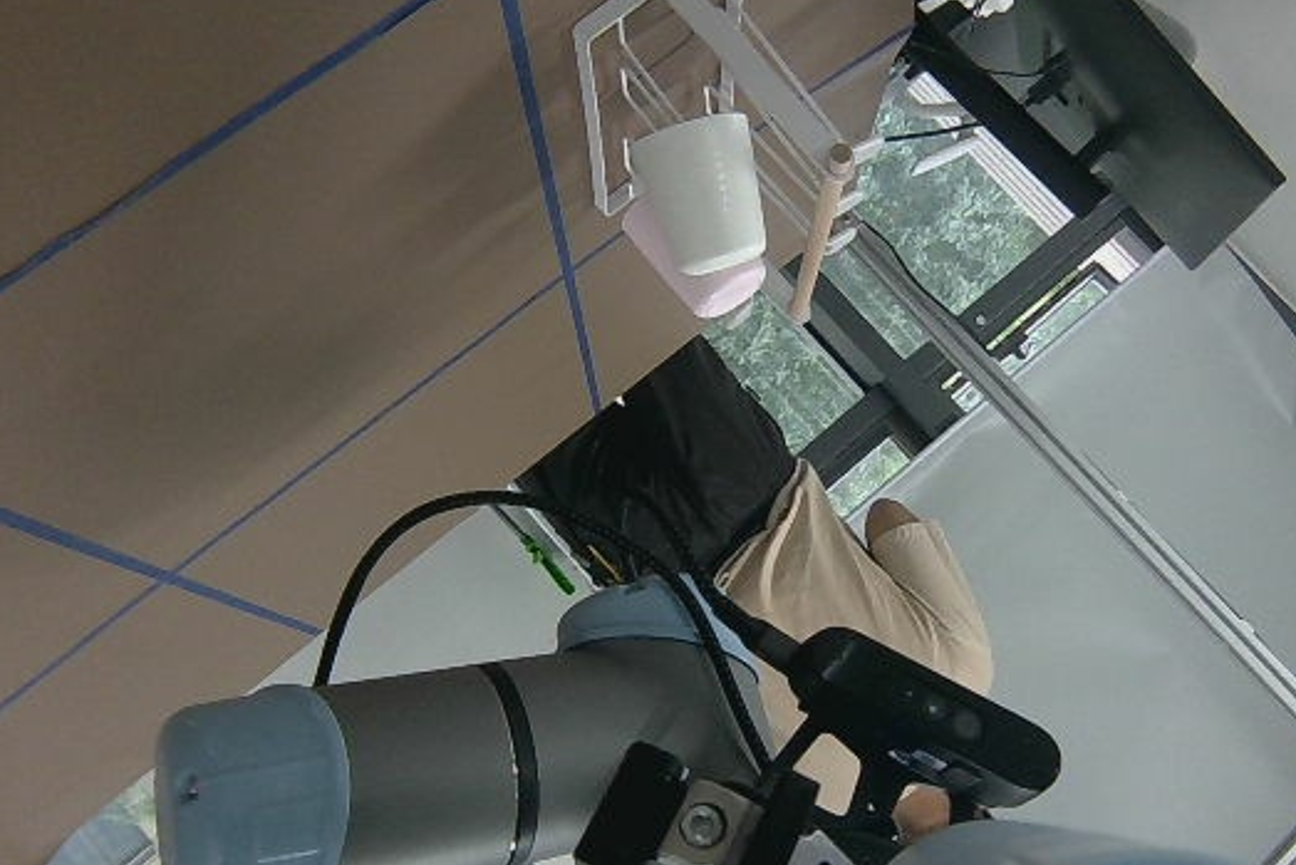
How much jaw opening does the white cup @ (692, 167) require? About 0.064 m.
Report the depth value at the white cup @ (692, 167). About 0.681 m.
